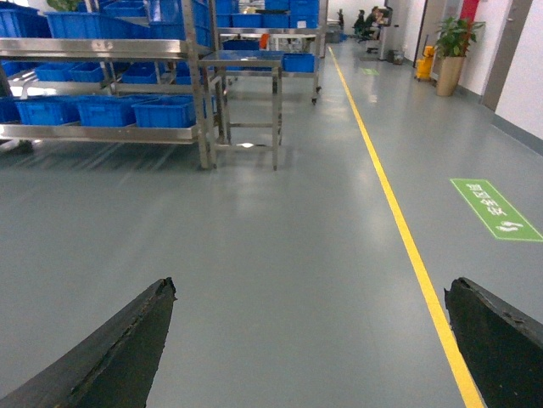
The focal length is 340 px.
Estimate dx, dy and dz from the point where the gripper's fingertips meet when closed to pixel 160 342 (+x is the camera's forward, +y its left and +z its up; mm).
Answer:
(-9, 40, -13)

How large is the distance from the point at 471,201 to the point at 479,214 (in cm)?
16.3

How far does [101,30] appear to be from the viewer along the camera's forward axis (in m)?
2.098

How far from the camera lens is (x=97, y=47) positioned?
2.058 meters

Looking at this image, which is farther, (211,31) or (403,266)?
(211,31)

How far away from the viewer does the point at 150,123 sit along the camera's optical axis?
2.329 metres

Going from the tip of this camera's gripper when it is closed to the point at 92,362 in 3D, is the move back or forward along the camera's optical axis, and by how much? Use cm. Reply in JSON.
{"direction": "back", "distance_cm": 3.5}

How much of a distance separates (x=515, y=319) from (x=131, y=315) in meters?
0.091

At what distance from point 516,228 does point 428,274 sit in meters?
0.785

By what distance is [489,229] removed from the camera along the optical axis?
6.313 feet

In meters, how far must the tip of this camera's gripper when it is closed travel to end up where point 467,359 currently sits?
0.046

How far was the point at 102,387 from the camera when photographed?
0.066 metres

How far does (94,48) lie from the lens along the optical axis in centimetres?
206.2

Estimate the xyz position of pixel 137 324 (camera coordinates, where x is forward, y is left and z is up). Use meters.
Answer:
(0.078, 0.032, -0.026)

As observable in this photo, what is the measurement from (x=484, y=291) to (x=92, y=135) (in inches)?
105.61

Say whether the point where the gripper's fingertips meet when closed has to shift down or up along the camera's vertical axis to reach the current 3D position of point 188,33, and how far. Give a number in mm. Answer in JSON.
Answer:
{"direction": "up", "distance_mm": 1121}

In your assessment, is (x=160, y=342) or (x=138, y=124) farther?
(x=138, y=124)

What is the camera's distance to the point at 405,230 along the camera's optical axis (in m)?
1.892

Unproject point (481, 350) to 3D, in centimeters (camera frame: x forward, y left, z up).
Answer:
(8.5, -5.2, -3.5)

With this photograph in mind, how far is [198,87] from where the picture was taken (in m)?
2.273

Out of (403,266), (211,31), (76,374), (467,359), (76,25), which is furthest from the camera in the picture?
(211,31)

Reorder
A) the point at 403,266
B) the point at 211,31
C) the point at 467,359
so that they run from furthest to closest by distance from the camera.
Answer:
the point at 211,31 > the point at 403,266 > the point at 467,359

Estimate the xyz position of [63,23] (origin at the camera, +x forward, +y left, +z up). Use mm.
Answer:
(2080, 1301, 1149)

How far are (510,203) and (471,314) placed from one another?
2559 millimetres

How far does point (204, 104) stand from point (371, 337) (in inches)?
77.40

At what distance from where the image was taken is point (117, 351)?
0.231 feet

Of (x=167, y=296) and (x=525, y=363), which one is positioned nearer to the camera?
(x=525, y=363)
